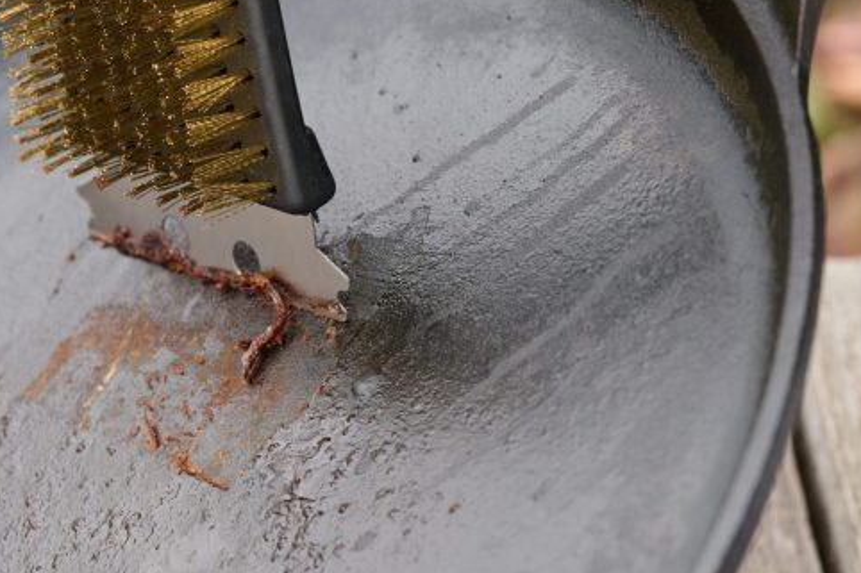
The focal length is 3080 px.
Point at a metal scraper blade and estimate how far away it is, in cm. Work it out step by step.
Location: (225, 240)
Endpoints: (77, 188), (349, 279)
Size in pixels = √((349 − 77)² + (279 − 188)²) = 287 px
Real size ≈ 6.5 cm
Depth = focal length × real size / size in pixels = 3080 × 6.5 / 287 = 69.8 cm
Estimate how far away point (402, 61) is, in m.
0.754
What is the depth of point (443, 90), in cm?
74.1
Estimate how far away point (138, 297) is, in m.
0.728
